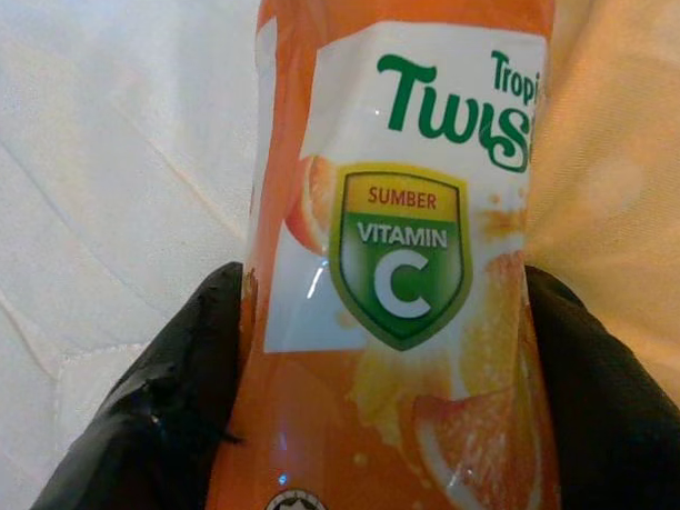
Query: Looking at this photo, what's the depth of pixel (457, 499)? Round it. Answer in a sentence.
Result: The camera is 6 cm from pixel (457, 499).
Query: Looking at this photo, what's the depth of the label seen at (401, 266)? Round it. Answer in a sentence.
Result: The camera is 6 cm from the label seen at (401, 266).
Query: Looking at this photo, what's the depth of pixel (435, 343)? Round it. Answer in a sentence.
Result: The camera is 6 cm from pixel (435, 343).
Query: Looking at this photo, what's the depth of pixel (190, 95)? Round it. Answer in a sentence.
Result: The camera is 12 cm from pixel (190, 95).
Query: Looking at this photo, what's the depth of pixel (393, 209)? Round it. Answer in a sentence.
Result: The camera is 6 cm from pixel (393, 209).
